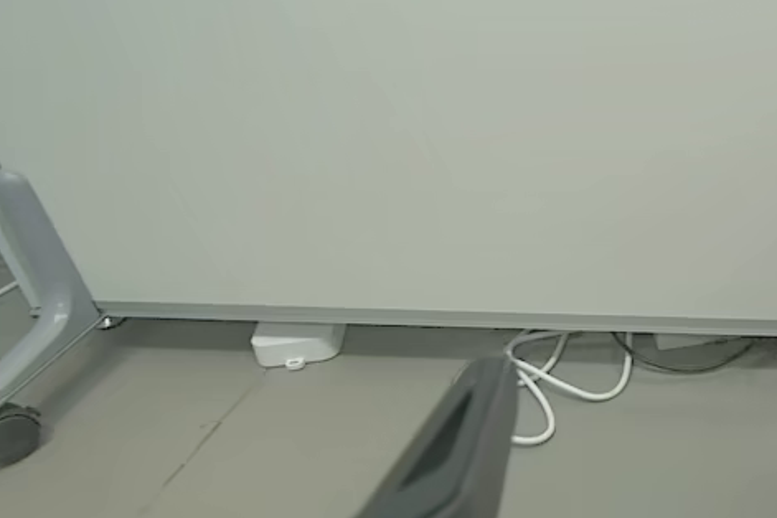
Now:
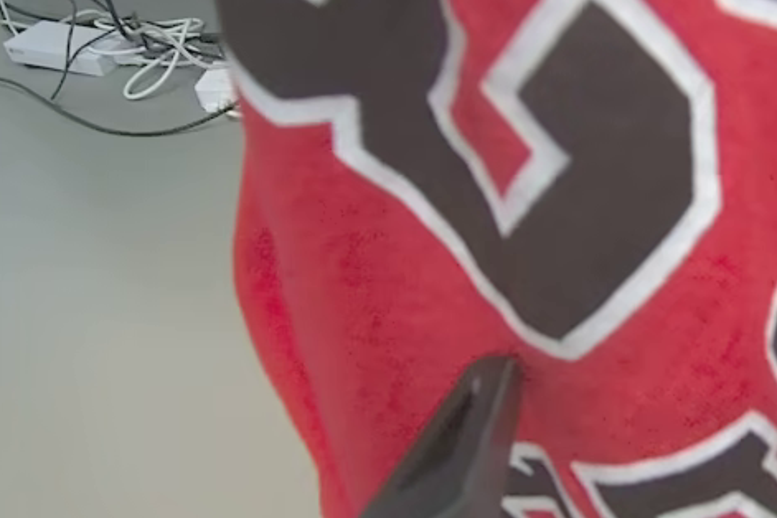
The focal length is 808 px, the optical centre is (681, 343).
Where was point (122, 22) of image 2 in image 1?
out of view
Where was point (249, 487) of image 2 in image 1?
out of view
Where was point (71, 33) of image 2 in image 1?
out of view
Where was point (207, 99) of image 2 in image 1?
out of view
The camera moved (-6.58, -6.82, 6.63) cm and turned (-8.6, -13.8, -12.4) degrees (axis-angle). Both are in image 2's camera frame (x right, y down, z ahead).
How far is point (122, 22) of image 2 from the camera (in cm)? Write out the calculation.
Same point in image 1: out of view, so can't triangulate
Depth ≈ 130.7 cm
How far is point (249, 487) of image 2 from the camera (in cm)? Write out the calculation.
Same point in image 1: out of view, so can't triangulate
Depth ≈ 67.8 cm
